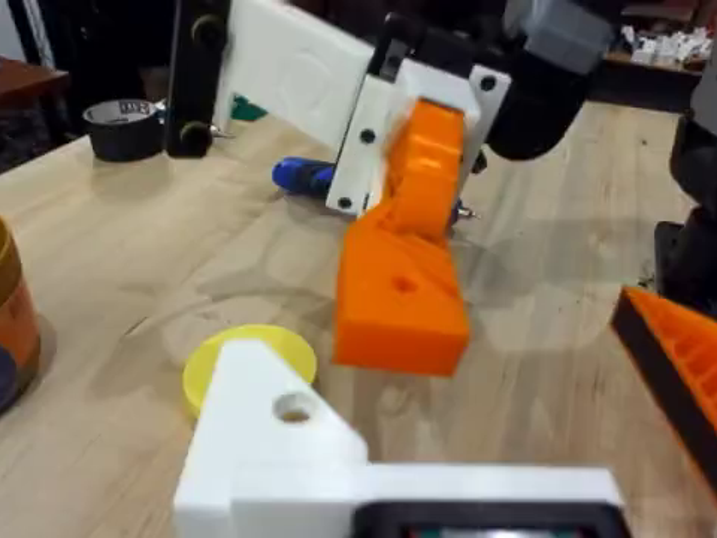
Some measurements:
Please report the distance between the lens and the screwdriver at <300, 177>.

The screwdriver at <300, 177> sits about 22.9 in away.

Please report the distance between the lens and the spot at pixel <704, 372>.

The spot at pixel <704, 372> sits about 6.5 in away.

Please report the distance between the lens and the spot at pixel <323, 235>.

The spot at pixel <323, 235> sits about 21.2 in away.

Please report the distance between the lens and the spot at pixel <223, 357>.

The spot at pixel <223, 357> sits about 5.7 in away.

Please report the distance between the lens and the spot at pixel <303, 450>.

The spot at pixel <303, 450> sits about 4.7 in away.

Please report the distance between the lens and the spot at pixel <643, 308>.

The spot at pixel <643, 308> sits about 7.3 in away.

